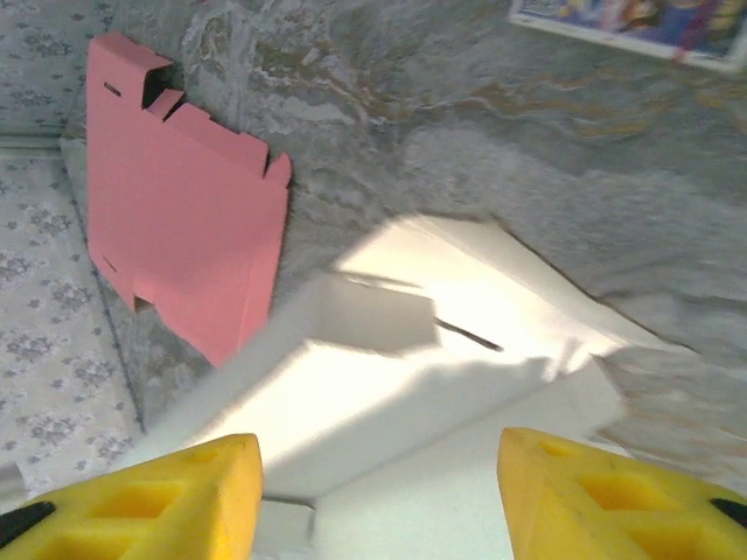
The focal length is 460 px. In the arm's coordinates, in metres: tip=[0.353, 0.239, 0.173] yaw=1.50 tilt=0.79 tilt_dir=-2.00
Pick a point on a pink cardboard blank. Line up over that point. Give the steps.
Pink cardboard blank: pixel (188, 203)
Spot straight below the gripper: (615, 308)
Gap right in the picture ≈ -0.342 m
Gap up in the picture ≈ 0.048 m
Picture right, in the arm's axes = (cos(yaw), sin(yaw)) = (cos(1.50), sin(1.50)) = (0.071, 0.997)
Picture up, in the arm's axes = (-sin(yaw), cos(yaw)) = (-0.997, 0.071)
Move = gap right × picture right + gap up × picture up = -0.342 × (0.071, 0.997) + 0.048 × (-0.997, 0.071) = (-0.072, -0.338) m
Goal = tip + move = (0.353, 0.239) + (-0.072, -0.338) = (0.281, -0.099) m
Distance to move = √((-0.072)² + (-0.338)²) = 0.346 m
Already lined up (within 0.02 m)? 0.346 ≥ 0.02, so no
